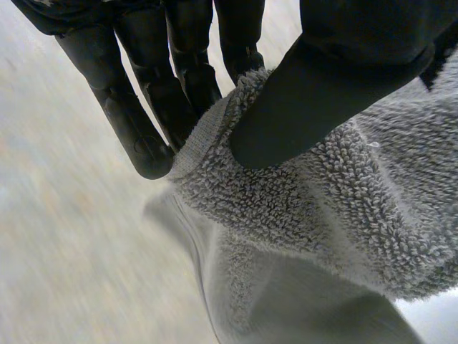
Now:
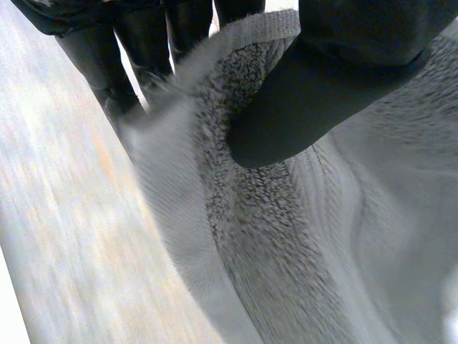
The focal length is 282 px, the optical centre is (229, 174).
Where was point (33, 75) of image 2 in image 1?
out of view
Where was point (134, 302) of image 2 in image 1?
[23, 274]
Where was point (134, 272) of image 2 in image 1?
[24, 245]
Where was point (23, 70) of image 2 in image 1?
out of view
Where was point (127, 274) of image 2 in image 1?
[16, 247]
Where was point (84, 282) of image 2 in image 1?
out of view
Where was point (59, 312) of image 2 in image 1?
out of view
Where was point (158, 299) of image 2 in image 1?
[49, 270]
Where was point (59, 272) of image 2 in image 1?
out of view
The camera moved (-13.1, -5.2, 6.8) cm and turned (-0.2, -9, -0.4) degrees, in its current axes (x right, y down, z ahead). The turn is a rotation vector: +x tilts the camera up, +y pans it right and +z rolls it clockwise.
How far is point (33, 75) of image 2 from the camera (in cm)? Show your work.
Match in image 1: out of view, so can't triangulate
Estimated depth ~ 57.8 cm
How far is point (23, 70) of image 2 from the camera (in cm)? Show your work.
Match in image 1: out of view, so can't triangulate
Estimated depth ~ 57.7 cm
